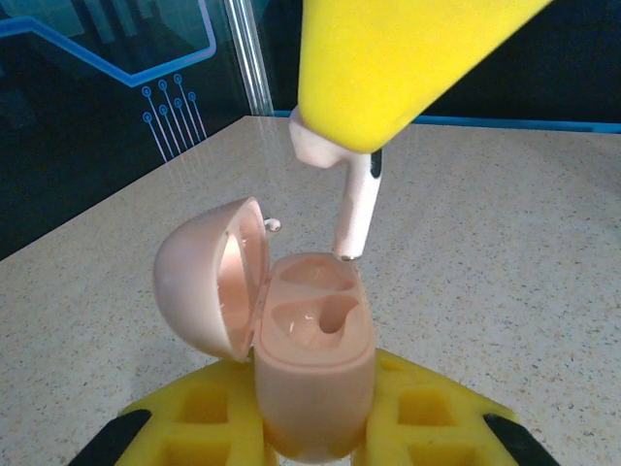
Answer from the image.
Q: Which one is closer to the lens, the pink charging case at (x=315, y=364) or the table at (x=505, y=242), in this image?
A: pink charging case
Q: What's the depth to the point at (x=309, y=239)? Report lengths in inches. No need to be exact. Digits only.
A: 17
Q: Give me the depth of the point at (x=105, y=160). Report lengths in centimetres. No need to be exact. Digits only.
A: 61
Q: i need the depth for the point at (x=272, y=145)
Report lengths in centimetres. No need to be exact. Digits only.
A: 69
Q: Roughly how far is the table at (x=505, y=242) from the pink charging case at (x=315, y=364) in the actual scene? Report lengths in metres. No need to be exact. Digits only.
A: 0.38
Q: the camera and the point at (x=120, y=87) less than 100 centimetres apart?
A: Yes
